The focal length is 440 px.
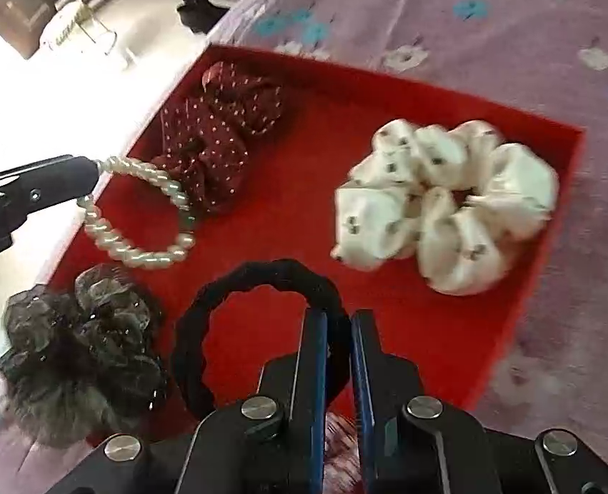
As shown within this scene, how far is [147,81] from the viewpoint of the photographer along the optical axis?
175.6cm

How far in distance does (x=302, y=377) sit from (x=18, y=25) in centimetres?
360.2

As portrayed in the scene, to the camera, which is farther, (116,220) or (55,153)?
(55,153)

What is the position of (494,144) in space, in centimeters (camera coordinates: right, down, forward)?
(8.2, -4.3, 17.3)

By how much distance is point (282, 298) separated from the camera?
214 millimetres

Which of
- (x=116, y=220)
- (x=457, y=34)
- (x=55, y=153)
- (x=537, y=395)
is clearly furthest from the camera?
(x=55, y=153)

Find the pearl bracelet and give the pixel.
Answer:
(139,213)

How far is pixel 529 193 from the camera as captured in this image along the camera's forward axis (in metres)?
0.148

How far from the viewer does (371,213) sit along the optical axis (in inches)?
7.06

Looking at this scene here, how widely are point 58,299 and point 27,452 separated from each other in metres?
0.142

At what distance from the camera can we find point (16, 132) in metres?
2.211

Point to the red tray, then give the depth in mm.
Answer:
(545, 170), 151 mm

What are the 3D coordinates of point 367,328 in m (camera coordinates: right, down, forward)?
(0.017, 0.022, 0.115)

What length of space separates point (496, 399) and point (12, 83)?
11.798ft

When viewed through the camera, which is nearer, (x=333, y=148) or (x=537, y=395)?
(x=537, y=395)

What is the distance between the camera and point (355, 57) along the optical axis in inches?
10.22

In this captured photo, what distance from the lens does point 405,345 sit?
0.183m

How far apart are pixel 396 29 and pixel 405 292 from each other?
0.574ft

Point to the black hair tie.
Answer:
(261, 335)

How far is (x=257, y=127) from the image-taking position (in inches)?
9.56
